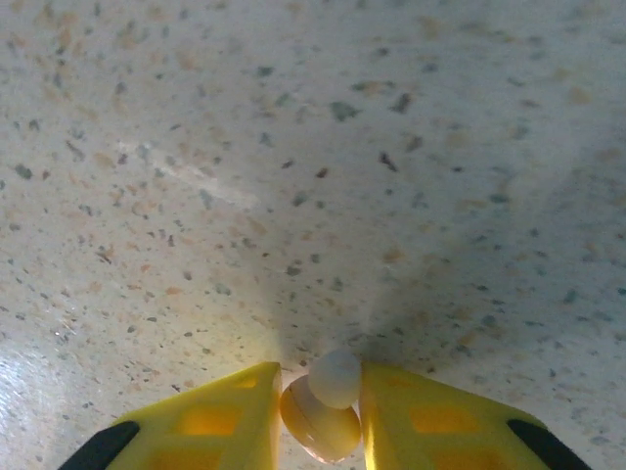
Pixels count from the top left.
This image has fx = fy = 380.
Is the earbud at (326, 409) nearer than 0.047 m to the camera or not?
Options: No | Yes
No

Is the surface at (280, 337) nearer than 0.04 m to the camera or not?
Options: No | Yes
No

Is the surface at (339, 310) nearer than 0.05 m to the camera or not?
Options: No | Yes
No

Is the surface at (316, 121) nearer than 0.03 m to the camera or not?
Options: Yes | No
No

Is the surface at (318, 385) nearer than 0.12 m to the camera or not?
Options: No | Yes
Yes

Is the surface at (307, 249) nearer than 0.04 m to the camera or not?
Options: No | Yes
No

